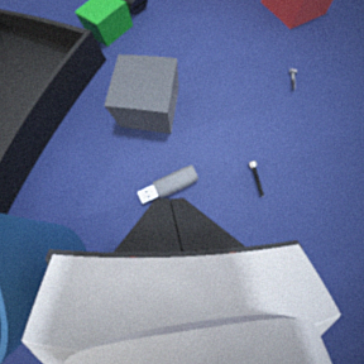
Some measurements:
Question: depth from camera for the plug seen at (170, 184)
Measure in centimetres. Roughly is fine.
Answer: 16 cm

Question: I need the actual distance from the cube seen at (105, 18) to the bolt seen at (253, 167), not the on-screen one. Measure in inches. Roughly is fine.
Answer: 6 in

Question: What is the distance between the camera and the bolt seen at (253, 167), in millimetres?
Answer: 165 mm

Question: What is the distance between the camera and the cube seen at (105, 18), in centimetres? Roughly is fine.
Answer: 15 cm

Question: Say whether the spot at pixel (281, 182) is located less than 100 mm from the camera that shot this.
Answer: No

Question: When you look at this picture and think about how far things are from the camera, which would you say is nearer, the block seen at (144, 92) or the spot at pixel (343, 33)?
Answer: The block seen at (144, 92)

